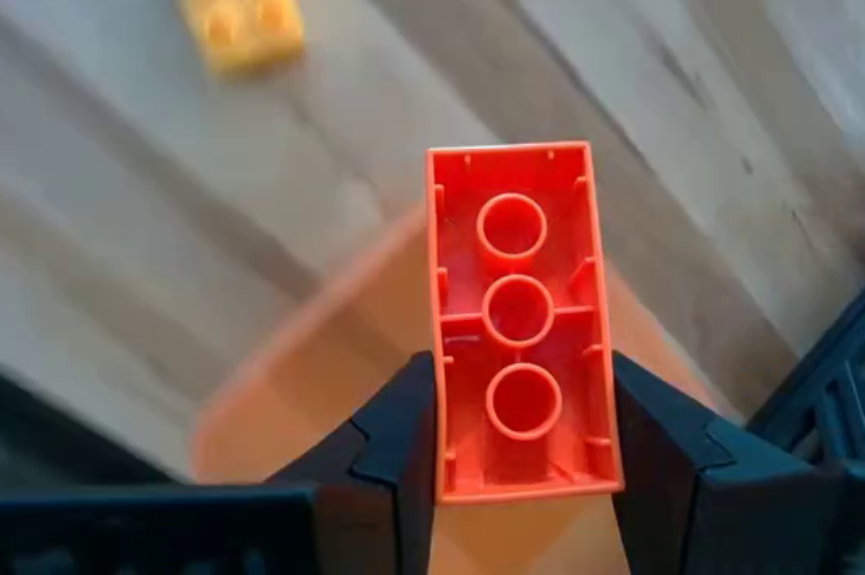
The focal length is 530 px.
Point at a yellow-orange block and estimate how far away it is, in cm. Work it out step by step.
Pixel: (246, 25)
Edges: (193, 33), (303, 33)
Apparent size = 303 − 193 = 110 px
True size ≈ 3.3 cm
Distance = focal length × true size ÷ apparent size = 530 × 3.3 ÷ 110 = 15.9 cm
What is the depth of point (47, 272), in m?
0.17
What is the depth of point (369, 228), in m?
0.20
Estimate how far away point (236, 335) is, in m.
0.20
